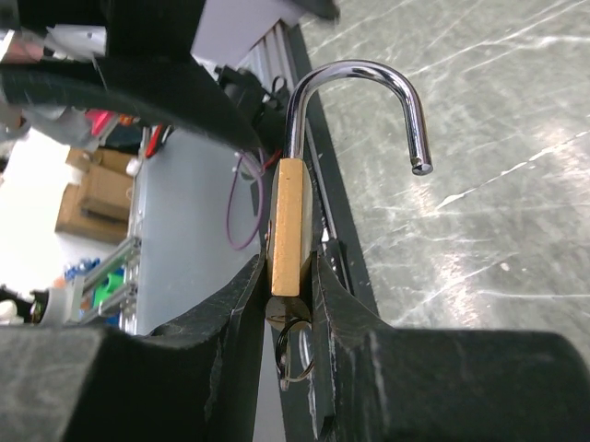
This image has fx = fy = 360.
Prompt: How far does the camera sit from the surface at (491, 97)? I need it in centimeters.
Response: Depth: 38.2cm.

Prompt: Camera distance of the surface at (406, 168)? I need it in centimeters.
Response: Its depth is about 42.6cm.

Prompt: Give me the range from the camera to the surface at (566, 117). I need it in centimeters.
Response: Somewhere near 32.7cm.

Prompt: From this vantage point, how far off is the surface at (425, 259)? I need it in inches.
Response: Roughly 14.7in from the viewpoint.

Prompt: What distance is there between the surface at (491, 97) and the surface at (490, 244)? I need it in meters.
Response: Around 0.162m.

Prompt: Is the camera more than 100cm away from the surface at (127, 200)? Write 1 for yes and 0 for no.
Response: 1

